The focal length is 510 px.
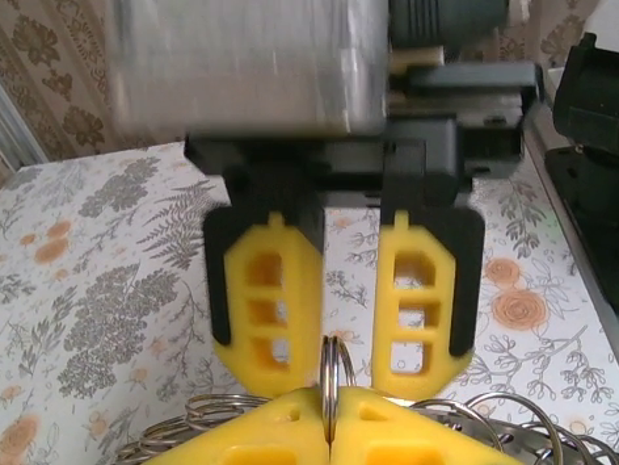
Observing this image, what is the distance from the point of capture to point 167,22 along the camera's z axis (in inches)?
2.74

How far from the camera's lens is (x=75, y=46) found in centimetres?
70.8

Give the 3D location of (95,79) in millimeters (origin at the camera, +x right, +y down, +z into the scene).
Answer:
(-310, -221, 739)

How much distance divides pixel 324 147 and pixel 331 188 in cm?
3.7

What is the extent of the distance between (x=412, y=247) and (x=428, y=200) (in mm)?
12

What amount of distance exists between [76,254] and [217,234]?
495 millimetres

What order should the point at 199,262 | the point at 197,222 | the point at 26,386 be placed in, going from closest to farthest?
the point at 26,386 → the point at 199,262 → the point at 197,222

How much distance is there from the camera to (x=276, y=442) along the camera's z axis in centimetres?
7.2

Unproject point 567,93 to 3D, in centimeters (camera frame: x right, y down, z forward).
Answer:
(18.3, -9.8, 35.6)

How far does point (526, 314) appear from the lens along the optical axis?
0.374m

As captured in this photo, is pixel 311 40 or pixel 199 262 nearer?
pixel 311 40

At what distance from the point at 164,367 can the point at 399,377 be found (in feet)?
1.068

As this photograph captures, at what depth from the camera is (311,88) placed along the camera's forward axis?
68 millimetres

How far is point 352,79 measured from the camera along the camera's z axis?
67 mm

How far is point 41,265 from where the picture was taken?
56.8 cm

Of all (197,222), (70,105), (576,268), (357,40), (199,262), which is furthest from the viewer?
(70,105)

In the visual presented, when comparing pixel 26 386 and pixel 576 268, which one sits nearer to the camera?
pixel 576 268

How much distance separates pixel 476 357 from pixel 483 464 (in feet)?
1.028

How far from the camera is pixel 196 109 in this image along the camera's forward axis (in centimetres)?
7.2

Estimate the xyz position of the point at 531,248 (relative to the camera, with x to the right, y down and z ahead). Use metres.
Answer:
(0.186, 0.014, 0.422)

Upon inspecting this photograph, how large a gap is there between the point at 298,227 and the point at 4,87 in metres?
0.805

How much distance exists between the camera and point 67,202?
66.3 centimetres

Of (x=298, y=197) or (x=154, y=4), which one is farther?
(x=298, y=197)
